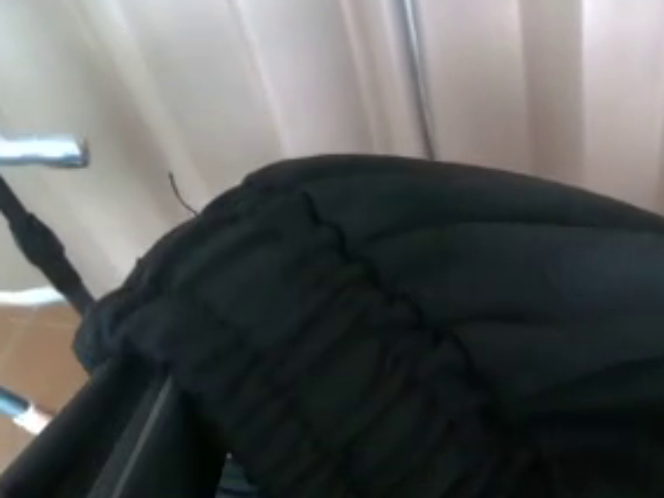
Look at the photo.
Does point (x=372, y=22) sit beyond the 65 in mark from the camera? -> No
Please compare point (x=632, y=178) and point (x=190, y=183) and say which is nearer to the camera. -> Point (x=632, y=178)
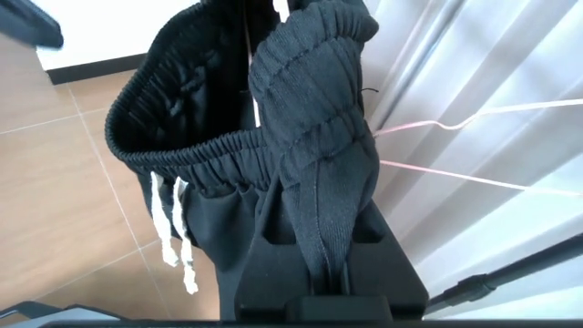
Does point (x=20, y=67) sit beyond the 90 in mark from the camera? -> No
Please compare point (x=23, y=202) and point (x=71, y=35) and say which is nearer to the camera. -> Point (x=23, y=202)
